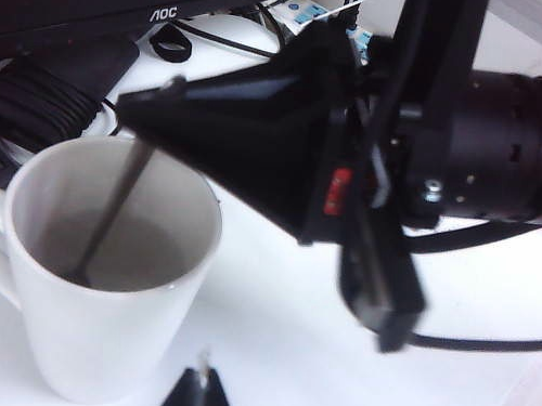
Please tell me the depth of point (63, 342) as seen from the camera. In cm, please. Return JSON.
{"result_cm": 20.0}
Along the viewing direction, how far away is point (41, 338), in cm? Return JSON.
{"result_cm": 20.7}
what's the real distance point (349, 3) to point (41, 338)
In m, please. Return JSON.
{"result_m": 0.576}
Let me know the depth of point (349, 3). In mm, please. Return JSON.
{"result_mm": 643}
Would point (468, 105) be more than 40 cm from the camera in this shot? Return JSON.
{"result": false}
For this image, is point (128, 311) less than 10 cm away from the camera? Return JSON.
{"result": false}
